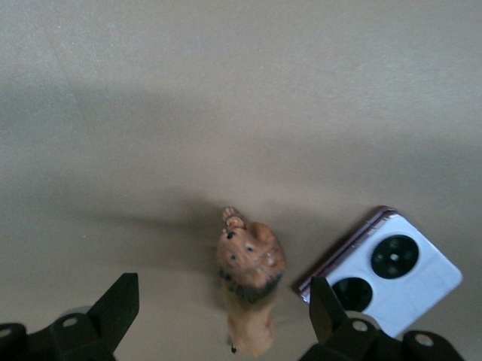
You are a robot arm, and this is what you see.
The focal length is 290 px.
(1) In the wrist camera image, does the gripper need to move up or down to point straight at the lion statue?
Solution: up
